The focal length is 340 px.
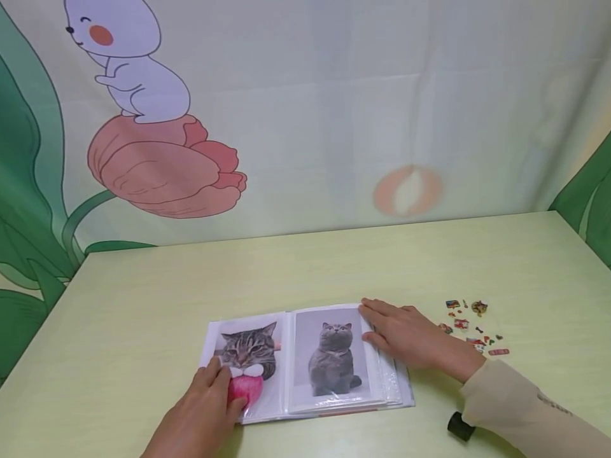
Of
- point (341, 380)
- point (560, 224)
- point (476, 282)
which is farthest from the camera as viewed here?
point (560, 224)

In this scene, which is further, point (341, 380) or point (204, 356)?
point (204, 356)

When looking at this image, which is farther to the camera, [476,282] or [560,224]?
[560,224]

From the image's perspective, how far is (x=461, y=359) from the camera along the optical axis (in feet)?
1.284

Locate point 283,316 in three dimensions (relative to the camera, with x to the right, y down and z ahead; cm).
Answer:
(-3.4, 15.7, 55.9)

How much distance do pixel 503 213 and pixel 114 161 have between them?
29.18 inches

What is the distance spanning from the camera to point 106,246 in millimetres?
757

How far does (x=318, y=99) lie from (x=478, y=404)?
501 millimetres

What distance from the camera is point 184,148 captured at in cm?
56.9

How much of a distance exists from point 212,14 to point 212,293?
47.3 cm

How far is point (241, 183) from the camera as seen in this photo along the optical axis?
62.9cm

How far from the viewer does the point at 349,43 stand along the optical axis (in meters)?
0.463

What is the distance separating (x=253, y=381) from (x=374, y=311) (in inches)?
8.04

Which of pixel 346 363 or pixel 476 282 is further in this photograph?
pixel 476 282

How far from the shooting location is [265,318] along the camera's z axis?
56.3 cm

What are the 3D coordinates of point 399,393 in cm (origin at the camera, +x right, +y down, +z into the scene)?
(12.7, 24.8, 44.8)

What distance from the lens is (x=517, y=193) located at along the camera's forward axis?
26.12 inches

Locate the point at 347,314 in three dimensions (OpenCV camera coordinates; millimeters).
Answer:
(67, 152, 541)

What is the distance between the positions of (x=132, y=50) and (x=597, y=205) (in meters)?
0.783

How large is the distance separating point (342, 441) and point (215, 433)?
0.155 m

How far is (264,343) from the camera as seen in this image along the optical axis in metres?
0.533

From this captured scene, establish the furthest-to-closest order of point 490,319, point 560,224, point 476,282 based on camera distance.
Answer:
point 560,224 → point 476,282 → point 490,319

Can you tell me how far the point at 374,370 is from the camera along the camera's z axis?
18.51 inches
